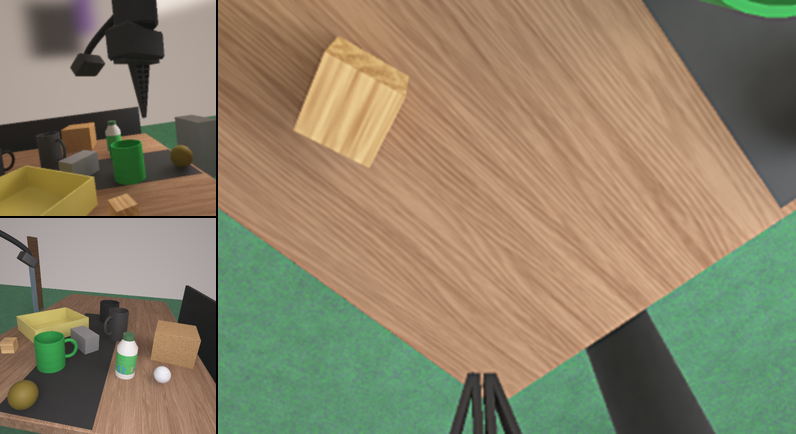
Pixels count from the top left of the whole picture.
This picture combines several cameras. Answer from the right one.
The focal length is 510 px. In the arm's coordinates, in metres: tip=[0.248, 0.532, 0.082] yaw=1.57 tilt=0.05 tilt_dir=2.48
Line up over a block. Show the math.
Block: at (351, 102)
Going straight down, the gripper lands at: (456, 149)
Offset right in the picture ≈ -0.048 m
Offset up in the picture ≈ 0.035 m
Picture right, in the arm's axes = (cos(yaw), sin(yaw)) = (cos(1.57), sin(1.57)) = (0.001, 1.000)
Picture up, in the arm's axes = (-sin(yaw), cos(yaw)) = (-1.000, 0.001)
Move = offset right × picture right + offset up × picture up = -0.048 × (0.001, 1.000) + 0.035 × (-1.000, 0.001) = (-0.035, -0.048) m
Target = tip + move = (0.248, 0.532) + (-0.035, -0.048) = (0.213, 0.484) m
Distance to move = √((-0.035)² + (-0.048)²) = 0.059 m
Lined up before the move (within 0.02 m)? 0.059 ≥ 0.02, so no
